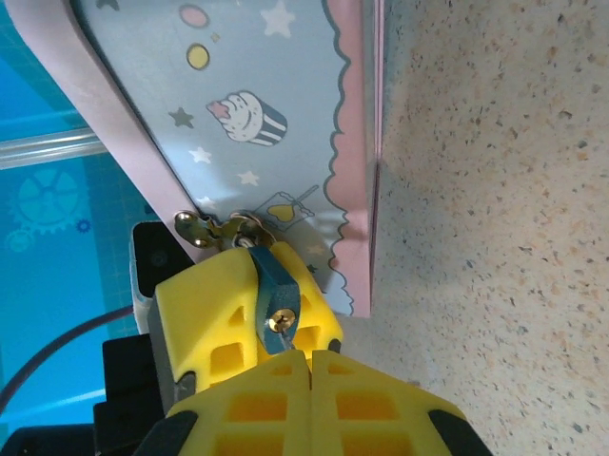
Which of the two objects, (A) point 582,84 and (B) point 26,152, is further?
(B) point 26,152

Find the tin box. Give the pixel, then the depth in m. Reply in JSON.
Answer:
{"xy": [257, 85], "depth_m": 0.080}

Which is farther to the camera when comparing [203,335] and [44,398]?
[44,398]

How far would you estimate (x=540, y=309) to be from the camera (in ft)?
0.456

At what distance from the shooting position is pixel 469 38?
0.478 ft

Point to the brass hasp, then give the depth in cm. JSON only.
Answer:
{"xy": [211, 229], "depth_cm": 12.9}

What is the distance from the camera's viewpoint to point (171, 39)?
0.074 metres

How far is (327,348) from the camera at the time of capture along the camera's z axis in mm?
128

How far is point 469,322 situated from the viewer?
7.47 inches

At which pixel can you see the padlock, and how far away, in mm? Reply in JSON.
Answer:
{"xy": [273, 287], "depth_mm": 101}

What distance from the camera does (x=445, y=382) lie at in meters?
0.232

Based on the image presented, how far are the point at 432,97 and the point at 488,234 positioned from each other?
0.072m

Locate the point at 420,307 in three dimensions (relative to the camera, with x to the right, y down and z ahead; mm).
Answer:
(76, 50, 248)

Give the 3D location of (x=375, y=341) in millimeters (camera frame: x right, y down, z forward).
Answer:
(69, 109, 370)

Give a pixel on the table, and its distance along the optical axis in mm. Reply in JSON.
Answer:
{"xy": [495, 190], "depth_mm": 150}

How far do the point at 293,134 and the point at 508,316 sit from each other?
0.418 feet

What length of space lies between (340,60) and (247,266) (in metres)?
0.062

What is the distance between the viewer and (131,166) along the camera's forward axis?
106mm

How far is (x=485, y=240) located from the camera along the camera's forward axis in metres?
0.163

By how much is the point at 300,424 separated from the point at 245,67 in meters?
0.069

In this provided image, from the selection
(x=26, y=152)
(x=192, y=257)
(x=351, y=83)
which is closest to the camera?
(x=351, y=83)
